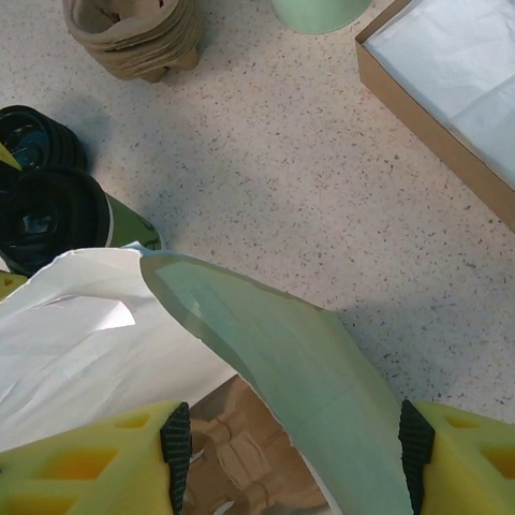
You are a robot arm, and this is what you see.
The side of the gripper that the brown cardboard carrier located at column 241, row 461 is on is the left.
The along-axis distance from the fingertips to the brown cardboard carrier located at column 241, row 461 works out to 14.1cm.
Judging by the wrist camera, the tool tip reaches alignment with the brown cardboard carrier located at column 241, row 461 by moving down.
